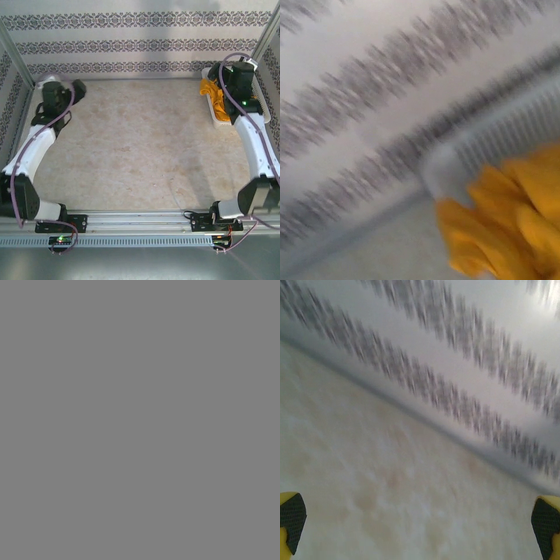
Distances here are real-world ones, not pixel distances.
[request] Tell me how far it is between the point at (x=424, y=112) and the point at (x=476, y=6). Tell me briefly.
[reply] Around 5.7 inches.
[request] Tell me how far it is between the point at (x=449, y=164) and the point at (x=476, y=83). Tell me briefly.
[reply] Around 4.6 inches.
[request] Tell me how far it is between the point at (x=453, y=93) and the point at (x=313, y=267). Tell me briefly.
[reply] Around 13.3 inches.
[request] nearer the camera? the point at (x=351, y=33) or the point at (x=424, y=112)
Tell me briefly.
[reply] Going with the point at (x=351, y=33).
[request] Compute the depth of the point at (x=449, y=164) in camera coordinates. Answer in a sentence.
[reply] It's roughly 17.9 inches from the lens.
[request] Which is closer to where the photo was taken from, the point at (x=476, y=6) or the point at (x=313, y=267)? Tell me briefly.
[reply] The point at (x=476, y=6).
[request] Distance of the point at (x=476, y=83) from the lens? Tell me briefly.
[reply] 19.2 inches or so.
